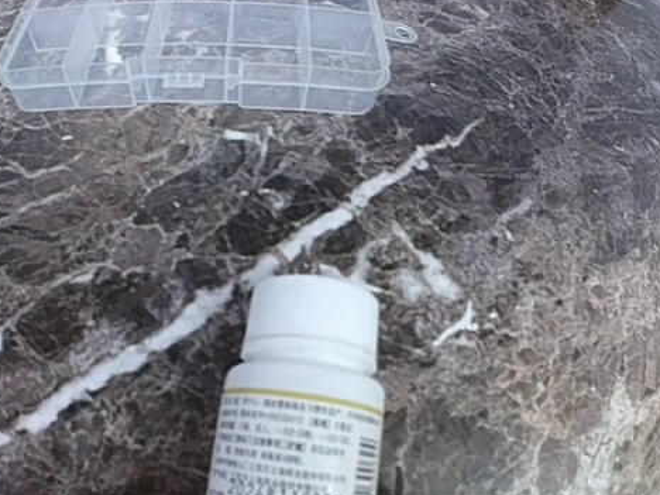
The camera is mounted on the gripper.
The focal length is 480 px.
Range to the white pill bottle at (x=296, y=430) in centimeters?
8.0 cm
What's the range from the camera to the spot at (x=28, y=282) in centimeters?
11.3 cm
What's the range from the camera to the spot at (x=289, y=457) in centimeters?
7.7 cm
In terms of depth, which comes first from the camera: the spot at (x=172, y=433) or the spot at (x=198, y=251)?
The spot at (x=172, y=433)
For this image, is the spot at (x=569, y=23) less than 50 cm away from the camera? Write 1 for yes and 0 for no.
1
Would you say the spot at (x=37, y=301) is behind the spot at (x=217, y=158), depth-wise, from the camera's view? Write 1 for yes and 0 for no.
0
